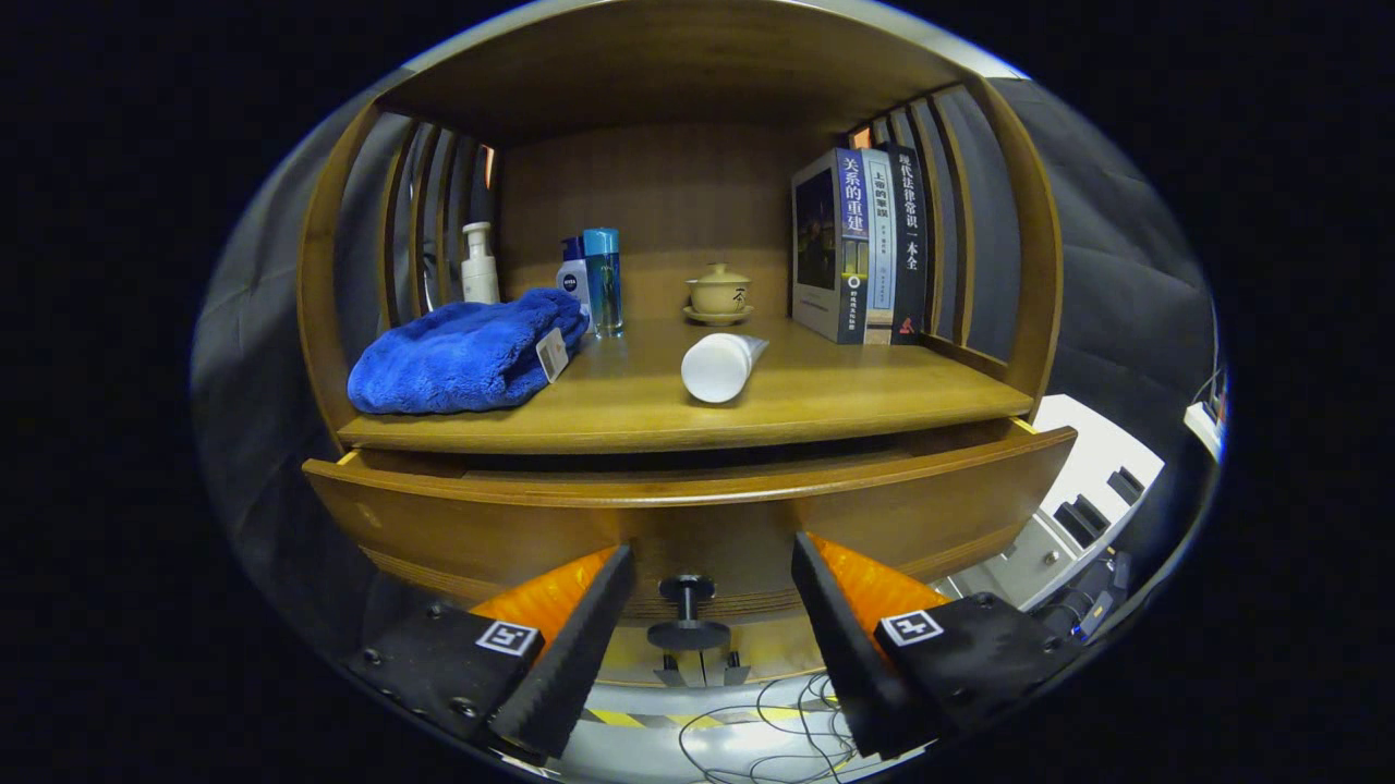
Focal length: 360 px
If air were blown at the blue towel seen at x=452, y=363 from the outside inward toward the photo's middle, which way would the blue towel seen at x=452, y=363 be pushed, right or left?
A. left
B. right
B
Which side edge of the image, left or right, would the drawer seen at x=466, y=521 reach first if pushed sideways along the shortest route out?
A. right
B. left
B
